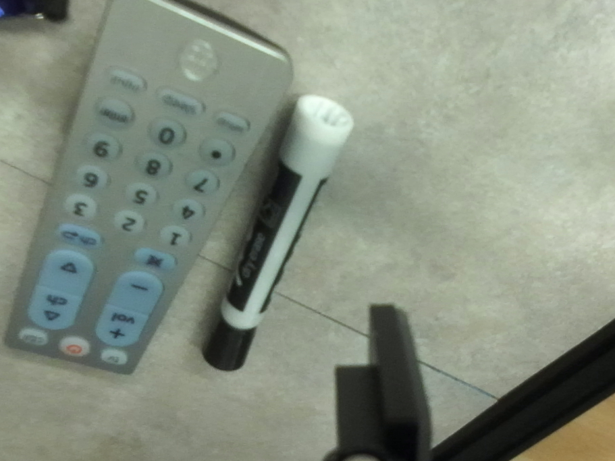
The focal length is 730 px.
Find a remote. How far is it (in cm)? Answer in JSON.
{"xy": [186, 79], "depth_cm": 18.9}
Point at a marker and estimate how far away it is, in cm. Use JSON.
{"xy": [317, 136], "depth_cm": 21.7}
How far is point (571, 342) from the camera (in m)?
0.325
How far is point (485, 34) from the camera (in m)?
0.218
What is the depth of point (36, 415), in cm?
33.1
